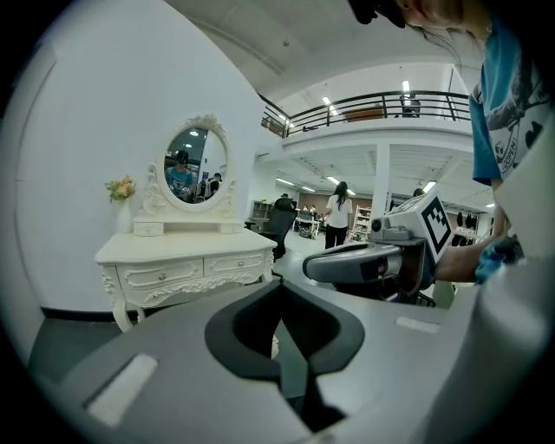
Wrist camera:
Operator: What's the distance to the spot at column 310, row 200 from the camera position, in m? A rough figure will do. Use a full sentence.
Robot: The distance from the camera to the spot at column 310, row 200 is 5.06 meters.
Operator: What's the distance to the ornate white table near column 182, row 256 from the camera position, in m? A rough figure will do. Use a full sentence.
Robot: The distance from the camera to the ornate white table near column 182, row 256 is 0.48 meters.
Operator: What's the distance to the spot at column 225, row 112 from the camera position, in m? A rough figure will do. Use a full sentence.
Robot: The distance from the camera to the spot at column 225, row 112 is 0.81 meters.
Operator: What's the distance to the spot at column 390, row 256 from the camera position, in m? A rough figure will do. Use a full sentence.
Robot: The distance from the camera to the spot at column 390, row 256 is 0.11 meters.
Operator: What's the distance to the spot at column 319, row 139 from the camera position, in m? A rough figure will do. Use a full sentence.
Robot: The distance from the camera to the spot at column 319, row 139 is 2.47 meters.
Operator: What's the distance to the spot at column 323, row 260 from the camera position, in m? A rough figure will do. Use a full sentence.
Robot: The distance from the camera to the spot at column 323, row 260 is 0.13 meters.
